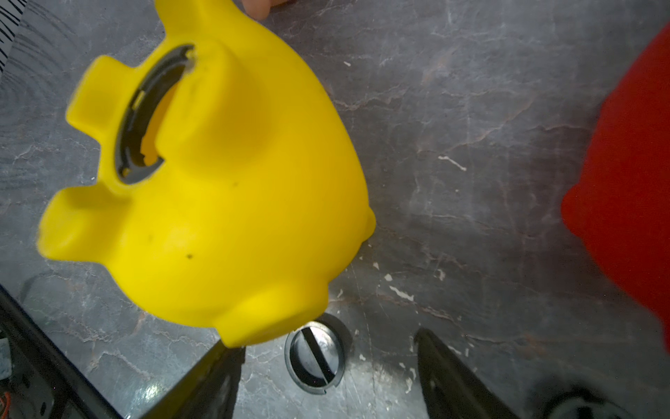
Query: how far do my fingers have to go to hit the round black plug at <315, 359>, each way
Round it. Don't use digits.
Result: Left by one centimetre, down by five centimetres, forward by three centimetres
